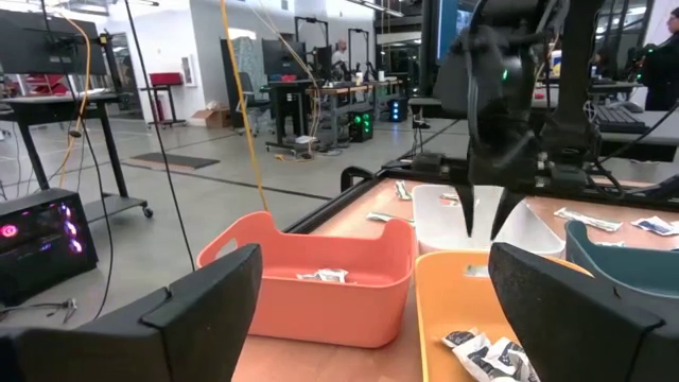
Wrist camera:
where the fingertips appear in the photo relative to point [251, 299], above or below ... Above.
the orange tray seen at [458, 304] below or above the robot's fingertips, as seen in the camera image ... Below.
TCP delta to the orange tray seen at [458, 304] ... 10 centimetres right, 15 centimetres down, 17 centimetres forward.
